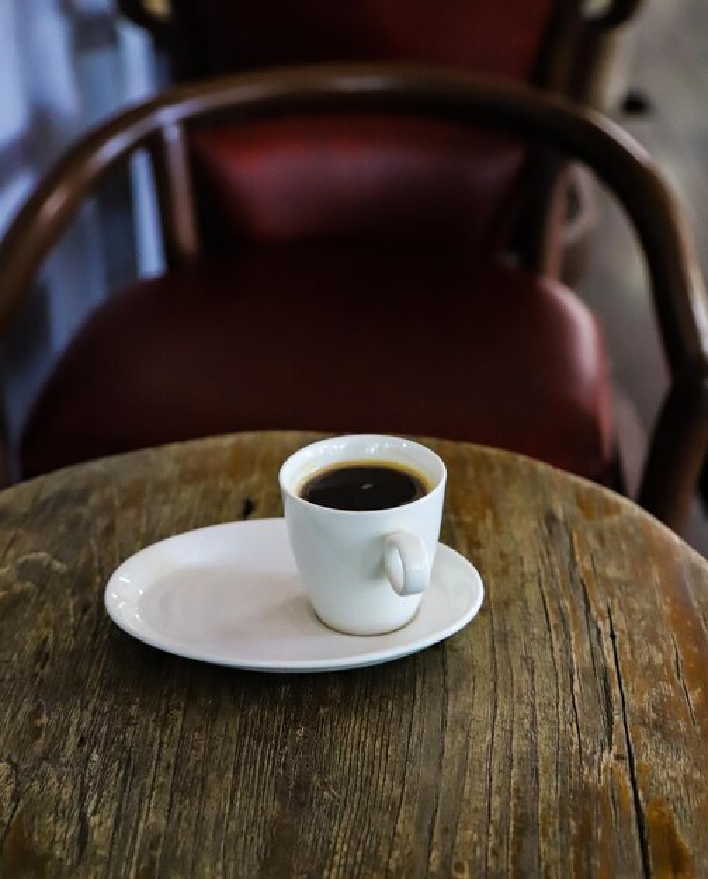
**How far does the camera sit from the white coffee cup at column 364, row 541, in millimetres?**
814 millimetres.

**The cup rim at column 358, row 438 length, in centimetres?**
8.3 centimetres.

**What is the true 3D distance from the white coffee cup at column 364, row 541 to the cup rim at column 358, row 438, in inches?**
3.4 inches.

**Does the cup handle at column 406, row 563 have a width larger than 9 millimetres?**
Yes.

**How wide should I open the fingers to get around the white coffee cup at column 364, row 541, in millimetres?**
73 millimetres.

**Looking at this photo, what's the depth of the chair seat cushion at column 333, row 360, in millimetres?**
1261 millimetres.

